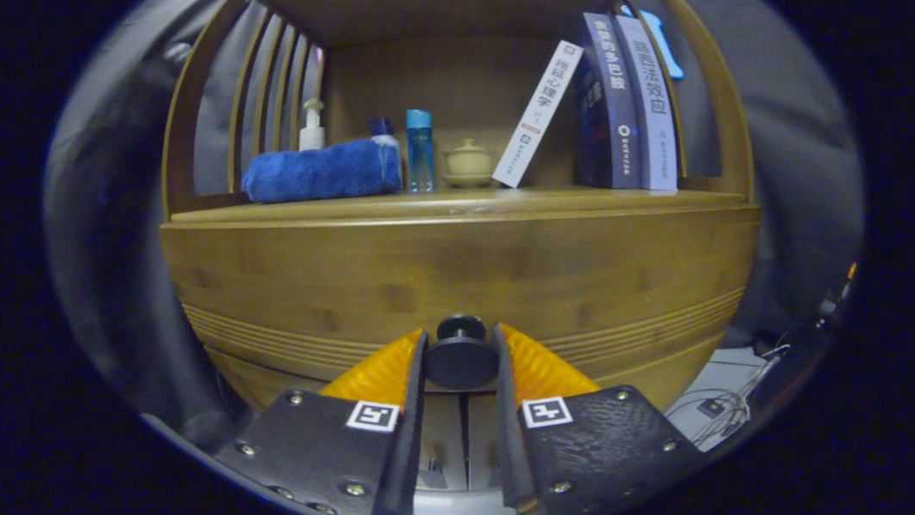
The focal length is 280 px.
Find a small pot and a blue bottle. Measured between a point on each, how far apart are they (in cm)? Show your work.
Small pot: pixel (467, 160), depth ≈ 38.3 cm
Blue bottle: pixel (418, 119), depth ≈ 39.4 cm
Offset in the image plane ≈ 10.8 cm
Depth offset = 39.4 − 38.3 = 1.1 cm
Straight-line distance = √(offset in the image plane² + depth offset²) = √(10.8² + 1.1²) = 10.9 cm
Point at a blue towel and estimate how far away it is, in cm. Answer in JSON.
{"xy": [346, 171], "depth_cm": 25.5}
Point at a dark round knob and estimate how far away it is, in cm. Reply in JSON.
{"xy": [460, 357], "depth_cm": 11.0}
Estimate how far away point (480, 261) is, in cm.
13.8
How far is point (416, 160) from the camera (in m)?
0.414
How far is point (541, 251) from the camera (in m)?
0.138
